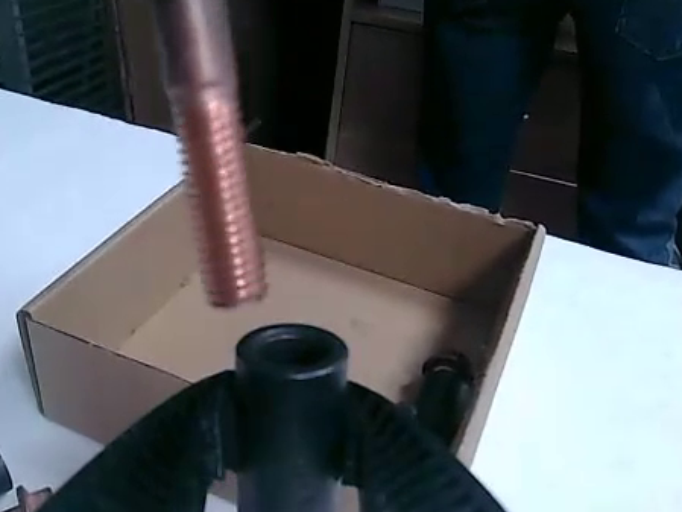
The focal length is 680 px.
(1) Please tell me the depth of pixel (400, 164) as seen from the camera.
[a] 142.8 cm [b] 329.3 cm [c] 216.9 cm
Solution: a
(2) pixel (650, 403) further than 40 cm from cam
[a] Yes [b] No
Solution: b
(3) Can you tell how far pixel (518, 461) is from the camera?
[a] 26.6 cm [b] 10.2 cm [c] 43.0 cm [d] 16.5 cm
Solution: a
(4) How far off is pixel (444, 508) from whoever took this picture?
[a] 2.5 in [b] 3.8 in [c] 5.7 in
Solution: b
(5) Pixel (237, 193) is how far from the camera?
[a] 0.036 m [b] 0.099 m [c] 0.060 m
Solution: b
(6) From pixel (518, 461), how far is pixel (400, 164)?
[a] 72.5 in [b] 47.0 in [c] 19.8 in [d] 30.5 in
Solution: b
